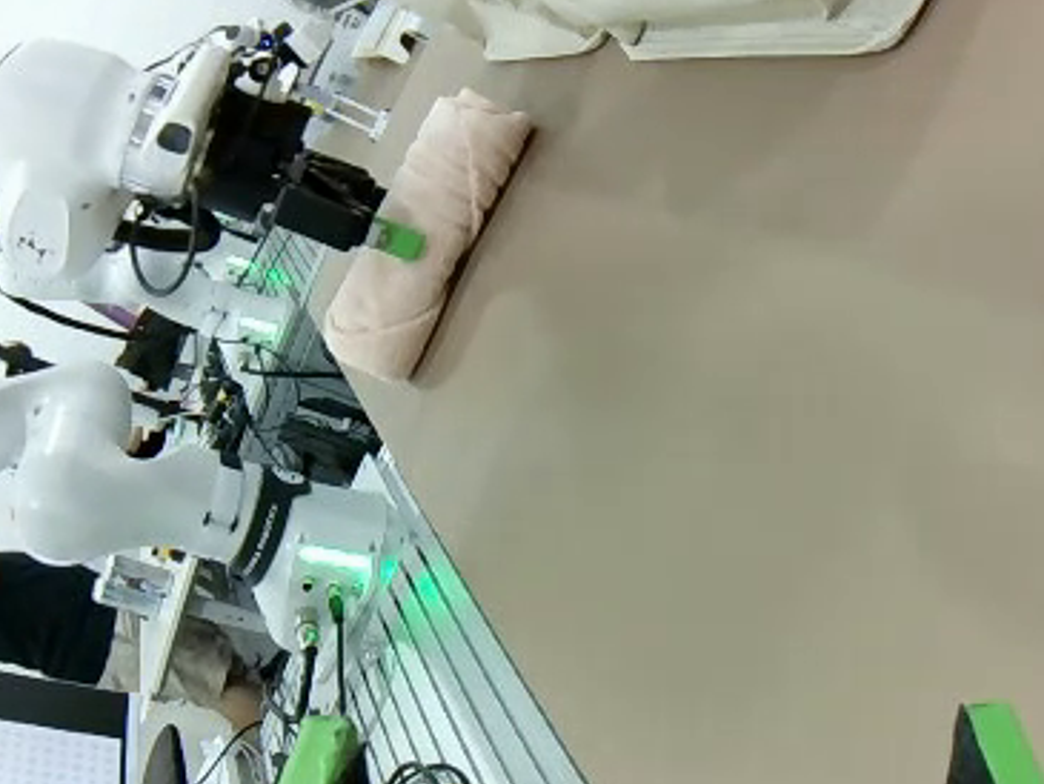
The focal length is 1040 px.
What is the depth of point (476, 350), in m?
0.66
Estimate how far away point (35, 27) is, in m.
3.81
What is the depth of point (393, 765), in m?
0.91
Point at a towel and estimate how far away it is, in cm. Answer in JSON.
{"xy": [384, 313], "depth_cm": 71.0}
